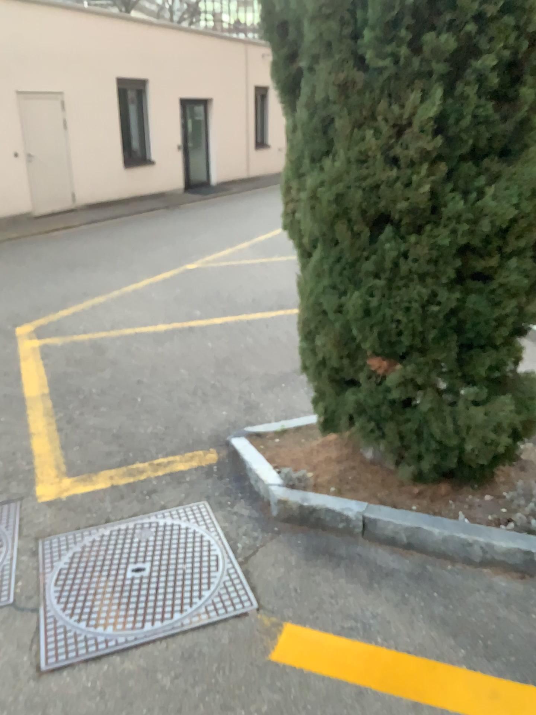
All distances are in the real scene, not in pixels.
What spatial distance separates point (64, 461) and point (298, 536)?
1.27 meters

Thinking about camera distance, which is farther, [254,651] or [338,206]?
[338,206]

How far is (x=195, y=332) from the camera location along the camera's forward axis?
4.77 m

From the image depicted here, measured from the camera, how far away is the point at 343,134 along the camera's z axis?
1847 mm

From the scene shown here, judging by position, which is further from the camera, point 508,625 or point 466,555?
point 466,555

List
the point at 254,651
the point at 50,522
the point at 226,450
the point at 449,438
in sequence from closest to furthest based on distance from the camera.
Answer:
1. the point at 254,651
2. the point at 449,438
3. the point at 50,522
4. the point at 226,450

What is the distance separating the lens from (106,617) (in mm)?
1945

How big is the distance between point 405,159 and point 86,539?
1.80 metres

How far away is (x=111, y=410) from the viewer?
11.3 feet

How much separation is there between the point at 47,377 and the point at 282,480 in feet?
6.94

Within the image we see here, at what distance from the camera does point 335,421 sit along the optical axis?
94.1 inches

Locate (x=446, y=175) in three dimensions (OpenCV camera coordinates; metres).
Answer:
(0.57, -0.55, 1.92)

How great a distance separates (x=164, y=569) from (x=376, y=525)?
0.79 metres

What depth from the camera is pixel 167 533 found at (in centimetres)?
235

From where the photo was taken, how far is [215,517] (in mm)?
2451

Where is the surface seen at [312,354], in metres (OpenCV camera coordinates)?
(0.18, 0.02, 2.37)

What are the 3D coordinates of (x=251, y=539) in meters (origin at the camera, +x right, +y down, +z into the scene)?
(-0.06, 0.72, 2.30)

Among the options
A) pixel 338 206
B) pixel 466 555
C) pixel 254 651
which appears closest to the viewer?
pixel 254 651

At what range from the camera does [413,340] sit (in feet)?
6.80

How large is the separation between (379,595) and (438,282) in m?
1.04

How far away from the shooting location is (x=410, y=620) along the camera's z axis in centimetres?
188

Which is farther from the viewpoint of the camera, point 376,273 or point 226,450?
point 226,450

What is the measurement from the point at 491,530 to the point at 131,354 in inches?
113
